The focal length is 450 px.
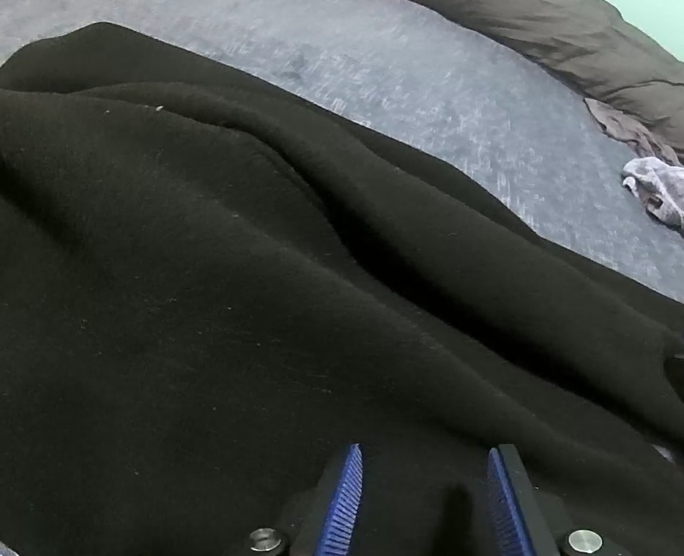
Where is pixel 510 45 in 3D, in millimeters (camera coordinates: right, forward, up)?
(274, 682, 421)

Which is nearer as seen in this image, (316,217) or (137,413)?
(137,413)

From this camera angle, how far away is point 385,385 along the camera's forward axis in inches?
6.18

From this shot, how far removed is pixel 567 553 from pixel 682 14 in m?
1.229

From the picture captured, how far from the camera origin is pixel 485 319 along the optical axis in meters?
0.191

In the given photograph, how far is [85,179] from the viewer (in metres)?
0.149

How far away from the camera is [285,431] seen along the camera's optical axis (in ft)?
0.471

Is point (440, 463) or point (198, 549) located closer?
point (198, 549)

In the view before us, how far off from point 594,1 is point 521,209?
2.379ft

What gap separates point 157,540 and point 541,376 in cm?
18.2

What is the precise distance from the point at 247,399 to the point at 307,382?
0.072 ft

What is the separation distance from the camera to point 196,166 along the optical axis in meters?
0.170

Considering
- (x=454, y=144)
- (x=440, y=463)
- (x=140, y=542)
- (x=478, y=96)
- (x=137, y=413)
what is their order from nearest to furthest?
(x=140, y=542) < (x=137, y=413) < (x=440, y=463) < (x=454, y=144) < (x=478, y=96)

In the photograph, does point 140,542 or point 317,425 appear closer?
point 140,542

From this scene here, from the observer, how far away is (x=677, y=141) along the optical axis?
26.50 inches

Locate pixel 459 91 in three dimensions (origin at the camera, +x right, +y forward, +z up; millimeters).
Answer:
(118, 447, 204)

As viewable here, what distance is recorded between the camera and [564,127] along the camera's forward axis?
0.528m

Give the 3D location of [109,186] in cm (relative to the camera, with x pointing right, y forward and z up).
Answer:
(-8.8, 15.0, 3.6)

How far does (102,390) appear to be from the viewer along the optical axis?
0.435 ft

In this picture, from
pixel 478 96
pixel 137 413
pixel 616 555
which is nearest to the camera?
pixel 616 555

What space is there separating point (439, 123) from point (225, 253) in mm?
285

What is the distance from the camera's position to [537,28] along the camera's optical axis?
648 millimetres
